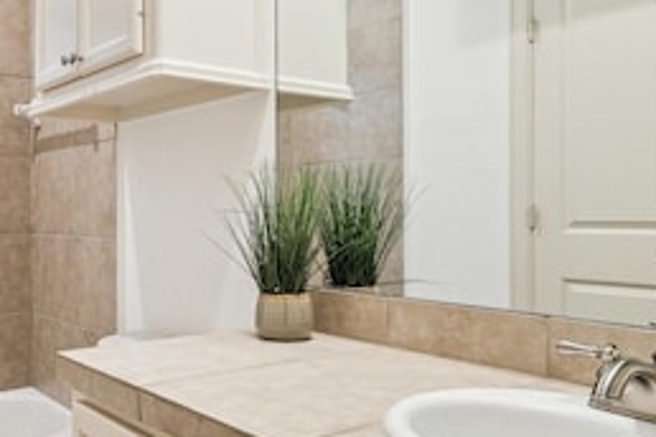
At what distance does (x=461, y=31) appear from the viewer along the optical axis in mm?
1336

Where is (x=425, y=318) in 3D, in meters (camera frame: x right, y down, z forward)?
(0.17, 0.19, 1.34)

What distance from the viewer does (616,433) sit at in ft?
3.01

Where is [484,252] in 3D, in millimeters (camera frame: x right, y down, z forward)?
(267, 62, 1292)

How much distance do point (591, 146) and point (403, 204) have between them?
15.1 inches

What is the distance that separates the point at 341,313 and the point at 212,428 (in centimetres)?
66

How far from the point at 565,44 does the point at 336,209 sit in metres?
0.56

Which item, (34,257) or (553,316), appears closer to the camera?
(553,316)

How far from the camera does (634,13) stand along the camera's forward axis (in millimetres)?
1115

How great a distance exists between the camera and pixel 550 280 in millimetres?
1197

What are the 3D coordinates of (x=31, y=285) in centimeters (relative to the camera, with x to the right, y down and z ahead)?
(-131, 30, 276)

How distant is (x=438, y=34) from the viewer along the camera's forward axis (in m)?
1.39

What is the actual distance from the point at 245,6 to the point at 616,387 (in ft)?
3.65

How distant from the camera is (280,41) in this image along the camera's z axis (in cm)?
160

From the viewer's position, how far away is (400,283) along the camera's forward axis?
1.42 meters

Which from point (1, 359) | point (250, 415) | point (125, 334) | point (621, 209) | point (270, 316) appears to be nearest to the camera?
point (250, 415)

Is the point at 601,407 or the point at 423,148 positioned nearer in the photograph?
the point at 601,407

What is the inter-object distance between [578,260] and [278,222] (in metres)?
0.58

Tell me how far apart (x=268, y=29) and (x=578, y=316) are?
0.93 m

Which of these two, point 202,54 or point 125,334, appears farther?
point 125,334

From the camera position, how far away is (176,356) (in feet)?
3.99

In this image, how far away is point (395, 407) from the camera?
2.95 ft

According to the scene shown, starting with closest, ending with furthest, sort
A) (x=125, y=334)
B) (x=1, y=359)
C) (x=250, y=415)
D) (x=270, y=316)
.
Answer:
1. (x=250, y=415)
2. (x=270, y=316)
3. (x=125, y=334)
4. (x=1, y=359)
